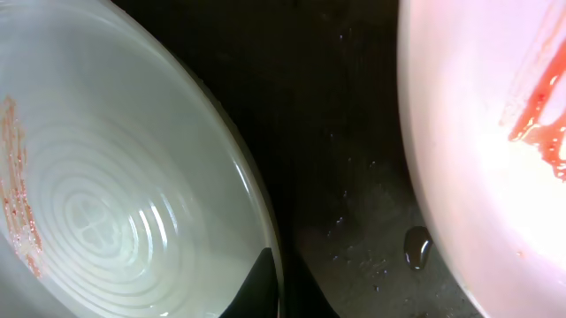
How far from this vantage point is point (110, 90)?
10.0 centimetres

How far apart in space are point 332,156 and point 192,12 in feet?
0.202

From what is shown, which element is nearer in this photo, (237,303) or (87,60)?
(237,303)

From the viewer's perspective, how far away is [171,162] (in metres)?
0.104

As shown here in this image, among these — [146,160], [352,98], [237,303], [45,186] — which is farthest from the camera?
[45,186]

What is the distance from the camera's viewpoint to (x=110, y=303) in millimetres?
143

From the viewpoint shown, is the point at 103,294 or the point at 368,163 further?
the point at 103,294

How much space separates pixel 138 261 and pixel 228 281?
45 millimetres

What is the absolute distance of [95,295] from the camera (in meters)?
0.145

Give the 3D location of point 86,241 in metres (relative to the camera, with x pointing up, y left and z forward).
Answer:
(-0.039, 0.090, 0.131)

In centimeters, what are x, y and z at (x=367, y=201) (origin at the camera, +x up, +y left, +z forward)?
(-1.4, -2.7, 9.0)

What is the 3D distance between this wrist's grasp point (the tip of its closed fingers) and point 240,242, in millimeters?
19

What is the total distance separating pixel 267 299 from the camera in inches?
2.54

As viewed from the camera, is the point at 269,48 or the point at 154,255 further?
the point at 154,255

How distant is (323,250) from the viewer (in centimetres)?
10.0

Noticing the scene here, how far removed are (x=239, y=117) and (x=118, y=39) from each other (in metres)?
0.047

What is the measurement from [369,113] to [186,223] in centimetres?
7.9

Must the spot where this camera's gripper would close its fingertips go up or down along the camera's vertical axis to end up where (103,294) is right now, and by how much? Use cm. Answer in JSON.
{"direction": "down", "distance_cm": 3.4}

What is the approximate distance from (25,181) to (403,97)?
6.49 inches

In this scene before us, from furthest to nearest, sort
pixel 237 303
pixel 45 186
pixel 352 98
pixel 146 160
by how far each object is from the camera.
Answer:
pixel 45 186 > pixel 146 160 > pixel 352 98 > pixel 237 303

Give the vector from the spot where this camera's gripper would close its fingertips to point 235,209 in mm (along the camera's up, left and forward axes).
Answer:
(16, 16, 8)

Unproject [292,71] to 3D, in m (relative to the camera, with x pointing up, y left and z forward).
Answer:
(0.025, -0.003, 0.083)

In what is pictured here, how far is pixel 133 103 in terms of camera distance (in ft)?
0.327

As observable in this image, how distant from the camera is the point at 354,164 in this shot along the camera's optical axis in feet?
0.288

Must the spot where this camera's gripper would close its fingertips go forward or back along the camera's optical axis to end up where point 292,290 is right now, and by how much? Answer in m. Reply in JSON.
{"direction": "back", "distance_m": 0.029}

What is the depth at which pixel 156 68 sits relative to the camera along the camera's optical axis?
0.093 m

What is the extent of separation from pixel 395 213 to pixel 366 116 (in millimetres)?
32
